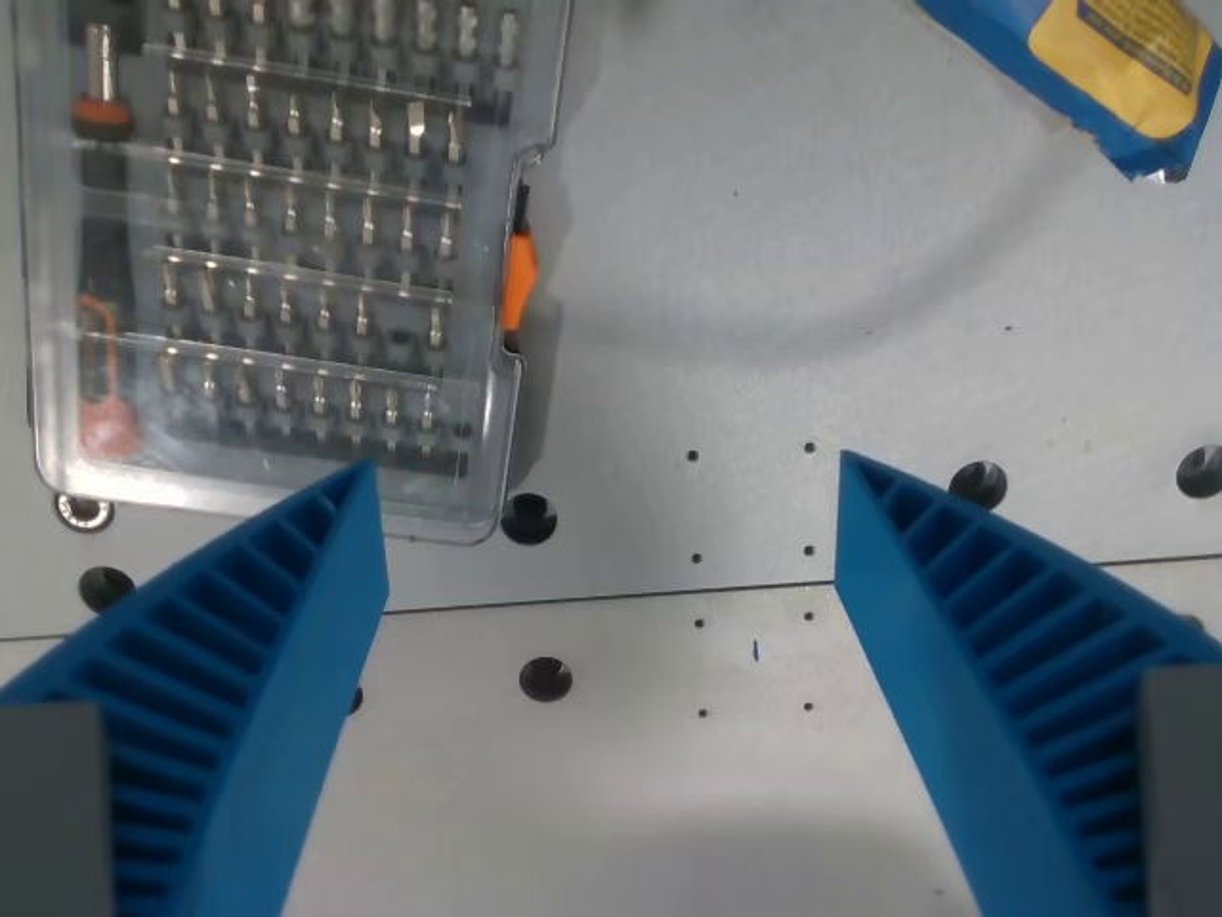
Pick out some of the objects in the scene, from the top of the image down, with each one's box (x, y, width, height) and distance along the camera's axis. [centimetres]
blue and yellow packet: [916, 0, 306, 180], 28.5 cm
clear screwdriver bit case: [13, 0, 556, 543], 30.7 cm

